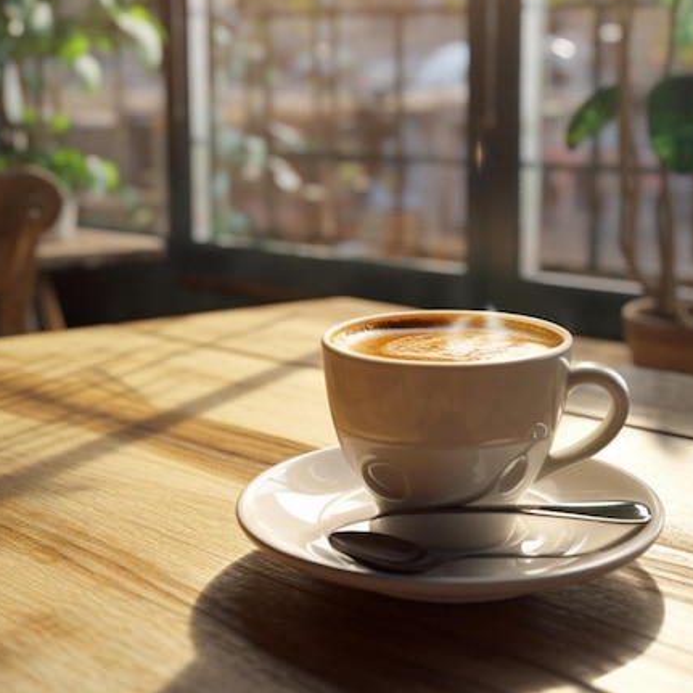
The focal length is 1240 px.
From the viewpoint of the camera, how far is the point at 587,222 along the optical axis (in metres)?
2.81

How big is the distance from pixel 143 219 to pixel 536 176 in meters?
1.50

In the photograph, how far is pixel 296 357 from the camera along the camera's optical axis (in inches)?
45.3

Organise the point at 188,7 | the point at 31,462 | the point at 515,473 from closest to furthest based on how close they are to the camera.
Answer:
the point at 515,473, the point at 31,462, the point at 188,7

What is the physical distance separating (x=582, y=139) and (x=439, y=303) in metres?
0.90

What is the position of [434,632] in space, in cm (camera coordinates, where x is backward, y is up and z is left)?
(-54, -12, -4)

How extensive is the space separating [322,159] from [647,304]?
4.70ft

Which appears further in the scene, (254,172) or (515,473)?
(254,172)

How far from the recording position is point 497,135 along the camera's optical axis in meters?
2.69

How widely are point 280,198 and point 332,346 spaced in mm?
2932

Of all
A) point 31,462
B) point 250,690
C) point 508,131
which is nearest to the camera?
point 250,690

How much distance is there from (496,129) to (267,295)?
0.93 metres

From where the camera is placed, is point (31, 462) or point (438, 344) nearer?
point (438, 344)

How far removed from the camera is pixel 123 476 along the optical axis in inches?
30.8

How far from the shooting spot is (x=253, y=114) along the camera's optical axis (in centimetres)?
354

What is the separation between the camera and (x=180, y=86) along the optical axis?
3.52 metres

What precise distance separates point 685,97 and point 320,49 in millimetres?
1650

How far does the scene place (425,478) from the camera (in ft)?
1.94

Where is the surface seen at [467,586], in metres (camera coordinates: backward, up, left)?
(-0.53, -0.10, -0.05)

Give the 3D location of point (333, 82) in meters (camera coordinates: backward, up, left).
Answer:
(-3.37, 0.72, 0.04)

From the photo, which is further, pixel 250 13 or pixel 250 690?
pixel 250 13

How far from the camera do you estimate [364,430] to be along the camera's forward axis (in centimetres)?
60

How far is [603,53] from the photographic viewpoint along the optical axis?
277 centimetres
